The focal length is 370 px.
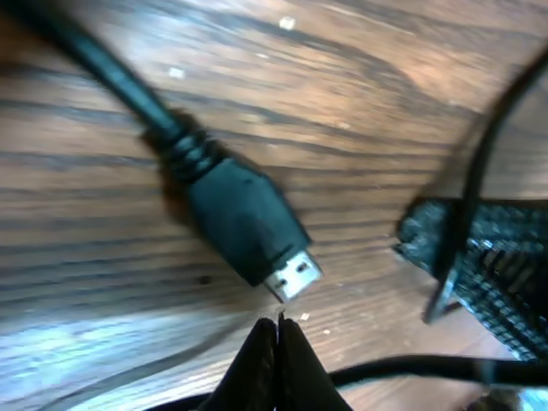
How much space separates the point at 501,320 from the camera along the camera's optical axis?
4.63 inches

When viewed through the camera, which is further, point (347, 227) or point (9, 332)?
point (347, 227)

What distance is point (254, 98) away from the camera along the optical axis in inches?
2.54

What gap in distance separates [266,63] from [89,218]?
0.129 ft

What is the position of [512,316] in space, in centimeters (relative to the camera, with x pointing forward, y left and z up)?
(11.6, -7.6, -3.6)

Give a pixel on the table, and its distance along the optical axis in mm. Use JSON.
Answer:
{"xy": [17, 228], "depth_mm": 57}

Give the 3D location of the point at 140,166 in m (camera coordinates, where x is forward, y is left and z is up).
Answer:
(0.061, 0.022, 0.006)

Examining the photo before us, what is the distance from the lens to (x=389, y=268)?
0.423 ft

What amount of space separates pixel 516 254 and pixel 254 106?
0.299 feet

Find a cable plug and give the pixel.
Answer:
(247, 228)

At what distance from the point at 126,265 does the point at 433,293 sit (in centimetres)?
13.9

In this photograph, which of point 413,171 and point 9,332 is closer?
point 9,332

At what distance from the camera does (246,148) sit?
0.07m

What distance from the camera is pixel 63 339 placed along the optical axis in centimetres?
7.4

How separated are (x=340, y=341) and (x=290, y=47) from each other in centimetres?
11.6

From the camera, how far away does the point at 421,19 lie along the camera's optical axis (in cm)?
7.3

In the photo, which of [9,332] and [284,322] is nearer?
[9,332]

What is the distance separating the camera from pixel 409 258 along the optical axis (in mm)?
120

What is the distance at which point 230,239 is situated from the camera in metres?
0.07
